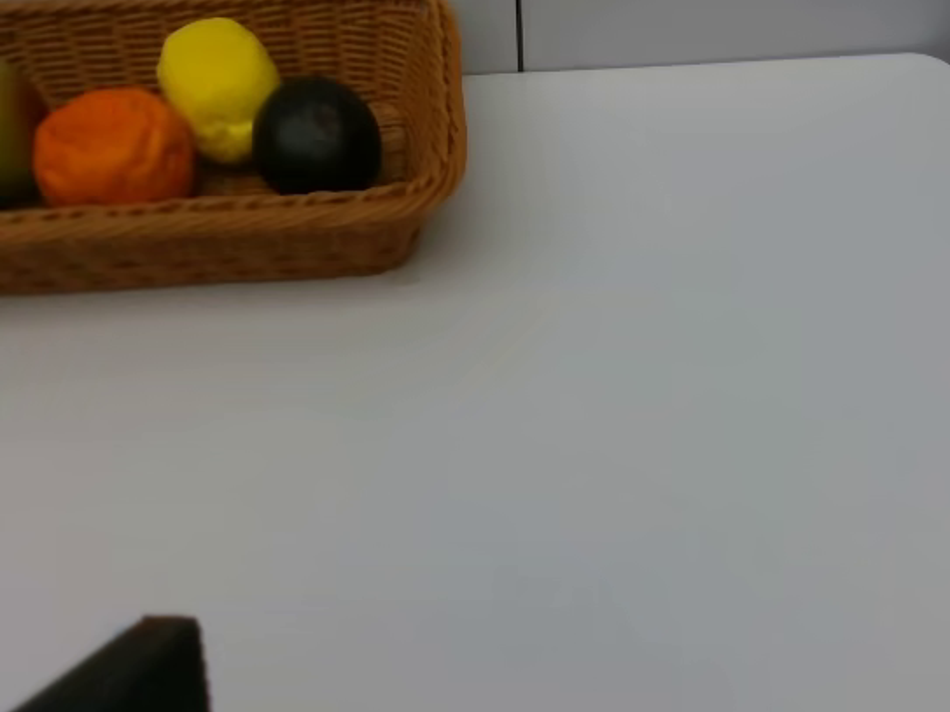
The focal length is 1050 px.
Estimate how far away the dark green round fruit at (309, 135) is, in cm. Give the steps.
Physical size ≈ 6.0 cm
Edges: (254, 135), (378, 135)
Size in pixels = 378 − 254 = 124 px
Distance from the camera = focal length × physical size / size in pixels = 1050 × 6.0 / 124 = 50.8 cm
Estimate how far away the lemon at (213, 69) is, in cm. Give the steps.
Physical size ≈ 6.4 cm
Edges: (185, 27), (251, 128)
Size in pixels = √((251 − 185)² + (128 − 27)²) = 121 px
Distance from the camera = focal length × physical size / size in pixels = 1050 × 6.4 / 121 = 55.5 cm
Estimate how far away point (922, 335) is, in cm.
50.3
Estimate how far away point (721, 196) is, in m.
0.574
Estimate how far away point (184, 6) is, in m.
0.578
